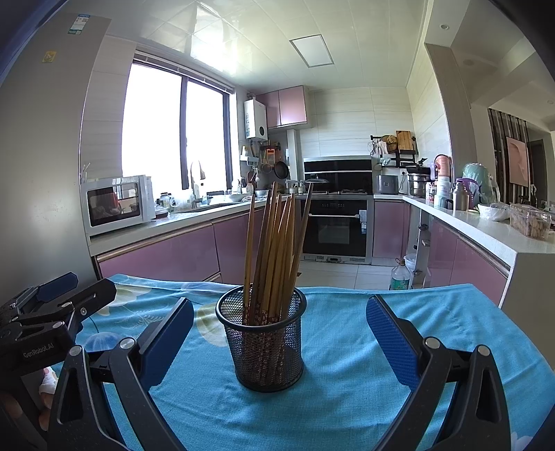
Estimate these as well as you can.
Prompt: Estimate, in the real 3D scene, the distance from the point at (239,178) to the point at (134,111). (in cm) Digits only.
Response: 149.5

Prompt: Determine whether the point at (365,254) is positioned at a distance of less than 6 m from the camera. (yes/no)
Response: Yes.

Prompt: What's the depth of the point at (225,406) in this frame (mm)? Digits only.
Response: 168

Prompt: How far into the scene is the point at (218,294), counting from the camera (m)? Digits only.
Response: 0.409

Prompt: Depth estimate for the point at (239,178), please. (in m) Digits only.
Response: 2.477

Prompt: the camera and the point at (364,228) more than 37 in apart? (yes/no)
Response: Yes.

